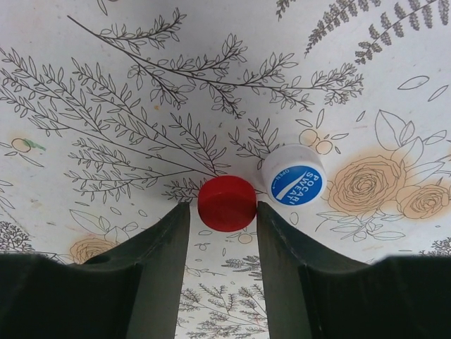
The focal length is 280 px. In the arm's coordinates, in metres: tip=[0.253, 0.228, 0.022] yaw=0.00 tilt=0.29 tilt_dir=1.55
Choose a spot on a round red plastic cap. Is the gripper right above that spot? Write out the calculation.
Round red plastic cap: pixel (227, 198)
Going straight down, the gripper lands at: (223, 208)
Gap right in the image ≈ 0.002 m
Gap up in the image ≈ 0.013 m
Image right, in the arm's axes = (cos(yaw), sin(yaw)) = (cos(0.00), sin(0.00)) = (1.000, 0.000)
Image up, in the arm's axes = (-sin(yaw), cos(yaw)) = (0.000, 1.000)
Move = gap right * image right + gap up * image up = 0.002 * (1.000, 0.000) + 0.013 * (0.000, 1.000) = (0.002, 0.013) m
Target = tip + move = (0.253, 0.228) + (0.002, 0.013) = (0.255, 0.241) m
Distance to move = sqrt(0.002^2 + 0.013^2) = 0.013 m
Lined up (within 0.02 m)? 0.013 < 0.02, so yes
